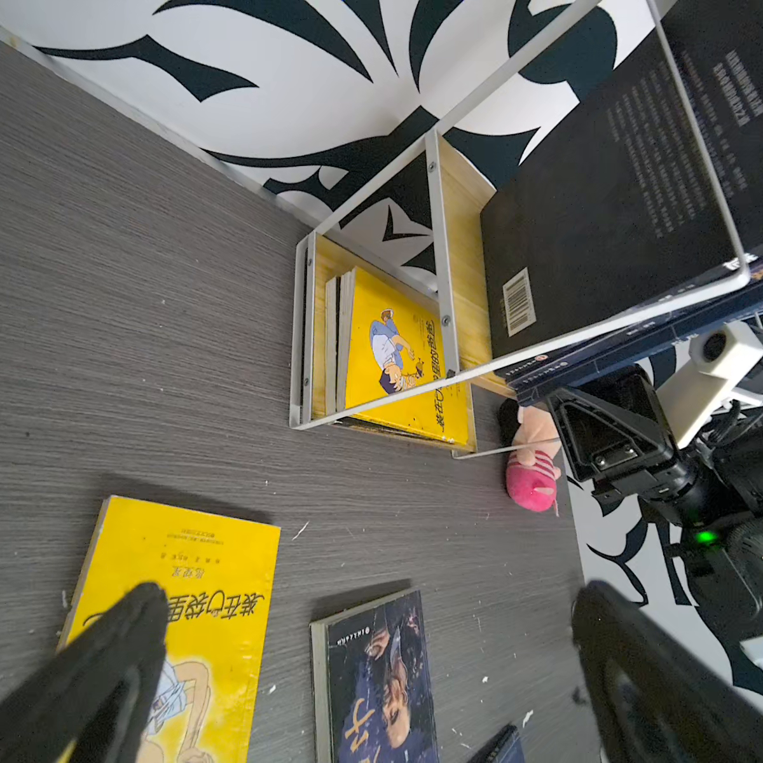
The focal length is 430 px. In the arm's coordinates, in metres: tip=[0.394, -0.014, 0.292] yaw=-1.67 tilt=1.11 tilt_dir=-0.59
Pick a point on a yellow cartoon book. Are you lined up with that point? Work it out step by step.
Yellow cartoon book: at (206, 554)
Going straight down, the gripper lands at: (74, 595)
Error right in the picture ~ 0.079 m
Error up in the picture ~ 0.024 m
Picture right, in the arm's axes = (cos(yaw), sin(yaw)) = (cos(-1.67), sin(-1.67)) = (-0.099, -0.995)
Picture up, in the arm's axes = (-sin(yaw), cos(yaw)) = (0.995, -0.099)
Move = error right * picture right + error up * picture up = 0.079 * (-0.099, -0.995) + 0.024 * (0.995, -0.099) = (0.016, -0.081) m
Goal = tip + move = (0.394, -0.014) + (0.016, -0.081) = (0.410, -0.095) m
Length of the move = sqrt(0.016**2 + (-0.081)**2) = 0.083 m
Lined up (within 0.02 m)? 0.083 >= 0.02, so no
